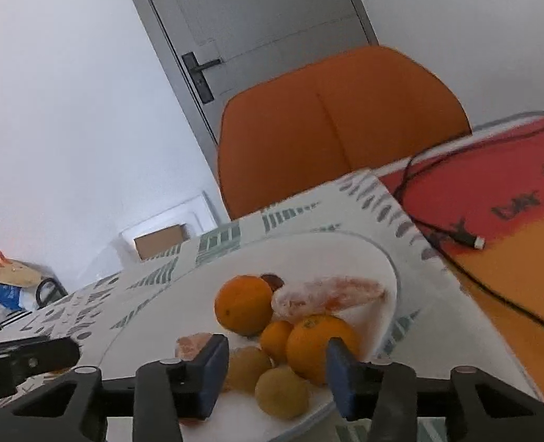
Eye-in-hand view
Q1. Which one is more in the foreground, pixel column 181, row 391 or pixel column 202, row 209?
A1. That would be pixel column 181, row 391.

Q2. Pixel column 375, row 37 — depth?
A2. The camera is 153.3 cm from pixel column 375, row 37.

Q3. Check: pixel column 503, row 322 nearer than 10 cm to camera? (yes/no)
A3. no

Q4. how far away is pixel column 259, row 39 from the camera in this shot
A4. Close to 152.8 cm.

